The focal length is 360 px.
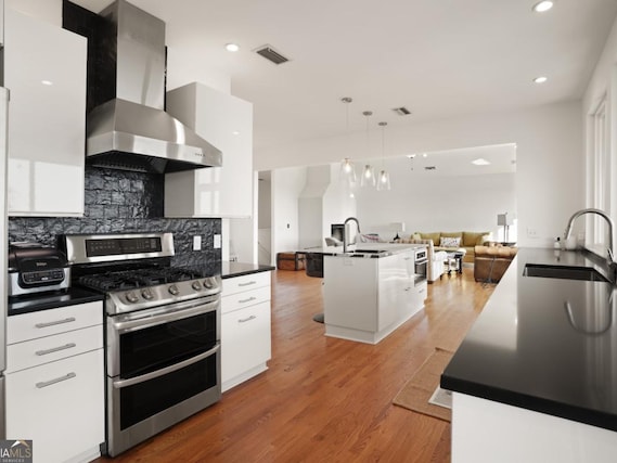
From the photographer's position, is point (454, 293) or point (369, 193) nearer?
point (454, 293)

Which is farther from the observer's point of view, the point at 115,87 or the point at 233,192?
the point at 233,192

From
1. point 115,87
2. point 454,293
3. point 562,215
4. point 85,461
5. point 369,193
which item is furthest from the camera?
point 369,193

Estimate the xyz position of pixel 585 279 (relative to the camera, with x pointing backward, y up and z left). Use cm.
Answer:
(-259, -34, -200)

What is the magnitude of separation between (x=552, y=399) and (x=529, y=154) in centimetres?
459

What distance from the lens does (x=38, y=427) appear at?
1.66 m

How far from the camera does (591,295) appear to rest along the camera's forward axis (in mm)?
1549

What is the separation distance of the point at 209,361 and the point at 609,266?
2.55 meters

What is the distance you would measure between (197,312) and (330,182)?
876cm

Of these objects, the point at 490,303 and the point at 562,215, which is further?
the point at 562,215

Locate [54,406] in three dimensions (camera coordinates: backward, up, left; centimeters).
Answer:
(-170, -82, 120)

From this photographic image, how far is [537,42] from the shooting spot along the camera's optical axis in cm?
284

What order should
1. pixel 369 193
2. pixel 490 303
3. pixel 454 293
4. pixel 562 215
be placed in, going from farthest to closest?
pixel 369 193, pixel 454 293, pixel 562 215, pixel 490 303

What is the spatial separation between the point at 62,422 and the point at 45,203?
1.12 metres

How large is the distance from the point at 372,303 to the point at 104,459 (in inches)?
98.3

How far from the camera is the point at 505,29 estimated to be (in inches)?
104

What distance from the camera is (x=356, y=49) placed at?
9.58 feet

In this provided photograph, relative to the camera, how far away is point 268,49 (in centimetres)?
293

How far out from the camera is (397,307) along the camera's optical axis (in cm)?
413

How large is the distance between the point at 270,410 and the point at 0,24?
2.52m

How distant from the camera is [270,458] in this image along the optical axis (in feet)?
6.20

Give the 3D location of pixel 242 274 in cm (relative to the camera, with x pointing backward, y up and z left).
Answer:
(-264, -32, 48)

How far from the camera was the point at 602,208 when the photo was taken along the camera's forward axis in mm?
3438
